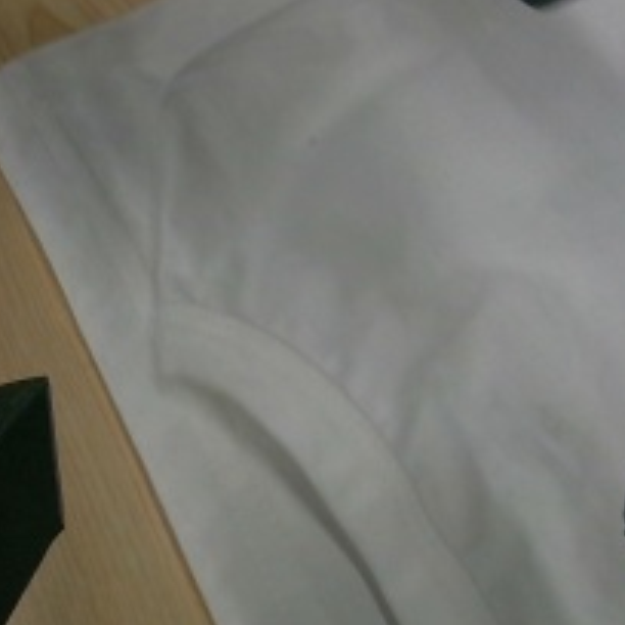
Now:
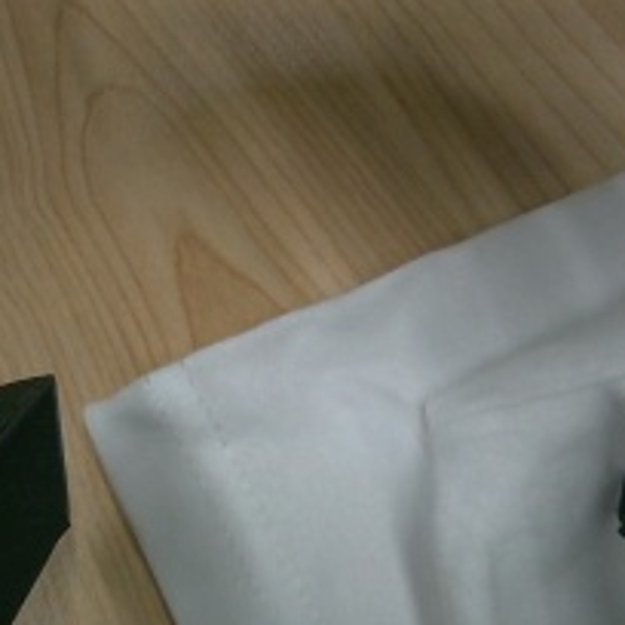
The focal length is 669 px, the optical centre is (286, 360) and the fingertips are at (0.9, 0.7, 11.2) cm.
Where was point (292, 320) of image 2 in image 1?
[90, 32]
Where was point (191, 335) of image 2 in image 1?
[28, 45]
